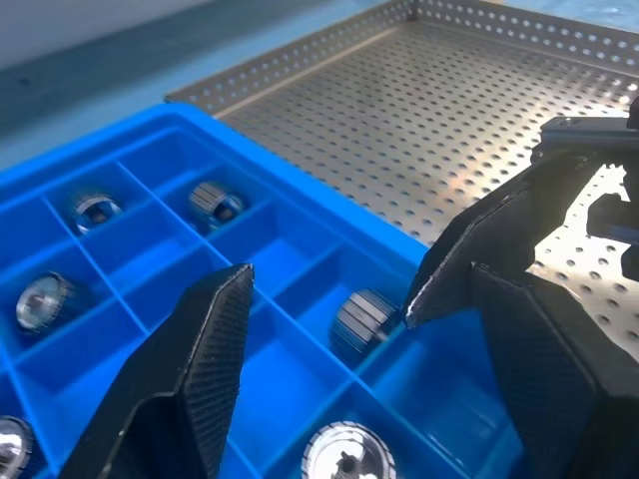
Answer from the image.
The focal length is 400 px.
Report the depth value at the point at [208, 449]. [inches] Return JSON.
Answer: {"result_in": 2.7}
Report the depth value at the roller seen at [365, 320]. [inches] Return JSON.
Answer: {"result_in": 7.3}
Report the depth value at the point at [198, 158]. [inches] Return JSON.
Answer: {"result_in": 11.4}
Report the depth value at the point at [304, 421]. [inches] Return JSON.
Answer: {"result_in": 7.2}
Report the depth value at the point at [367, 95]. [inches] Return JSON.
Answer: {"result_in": 16.4}
